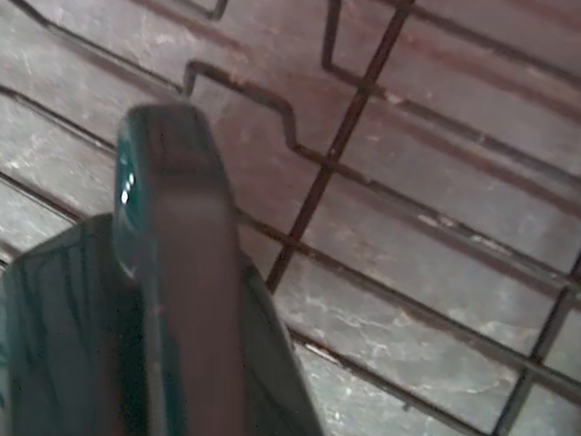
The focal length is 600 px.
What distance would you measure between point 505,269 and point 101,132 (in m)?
0.146

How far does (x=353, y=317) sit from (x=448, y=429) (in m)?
0.047

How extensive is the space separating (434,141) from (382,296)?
0.174 feet

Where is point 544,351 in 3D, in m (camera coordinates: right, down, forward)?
(0.078, 0.040, 0.239)

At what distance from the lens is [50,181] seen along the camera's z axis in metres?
0.214

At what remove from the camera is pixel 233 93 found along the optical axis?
8.71 inches

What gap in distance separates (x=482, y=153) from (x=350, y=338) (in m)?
0.074

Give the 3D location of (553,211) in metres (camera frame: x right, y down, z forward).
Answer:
(0.081, -0.003, 0.239)

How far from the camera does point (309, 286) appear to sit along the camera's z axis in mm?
229

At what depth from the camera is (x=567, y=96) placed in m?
0.237

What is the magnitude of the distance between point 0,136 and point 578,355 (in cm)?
21.3

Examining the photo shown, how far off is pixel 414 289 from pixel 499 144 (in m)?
0.053

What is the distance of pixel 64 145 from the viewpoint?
214mm

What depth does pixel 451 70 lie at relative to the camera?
231 millimetres

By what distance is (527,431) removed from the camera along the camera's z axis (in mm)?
242

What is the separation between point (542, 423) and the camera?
24.2 centimetres

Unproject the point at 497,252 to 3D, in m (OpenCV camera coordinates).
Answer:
(0.064, 0.010, 0.236)

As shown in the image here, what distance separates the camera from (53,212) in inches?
8.45
